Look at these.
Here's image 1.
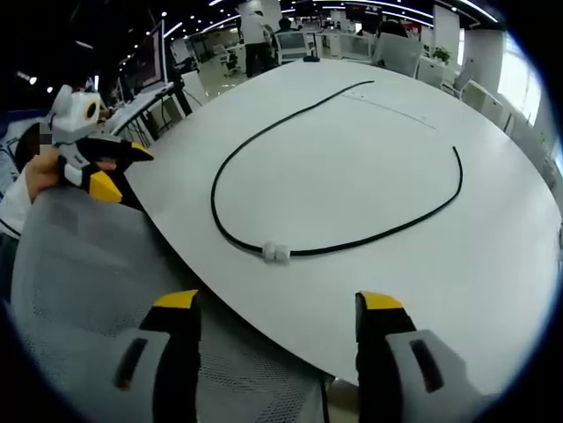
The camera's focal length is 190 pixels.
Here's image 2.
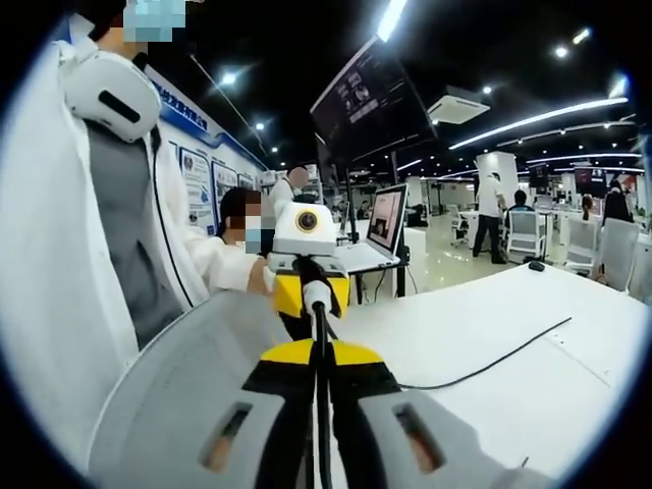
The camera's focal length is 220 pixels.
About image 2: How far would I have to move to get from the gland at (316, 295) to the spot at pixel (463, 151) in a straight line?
249.7 inches.
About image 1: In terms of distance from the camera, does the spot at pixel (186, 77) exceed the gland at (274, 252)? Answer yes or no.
Yes.
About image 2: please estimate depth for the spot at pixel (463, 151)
178.9 inches.
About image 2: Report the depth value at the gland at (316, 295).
5.9 inches.
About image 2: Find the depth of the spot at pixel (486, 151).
173.1 inches.
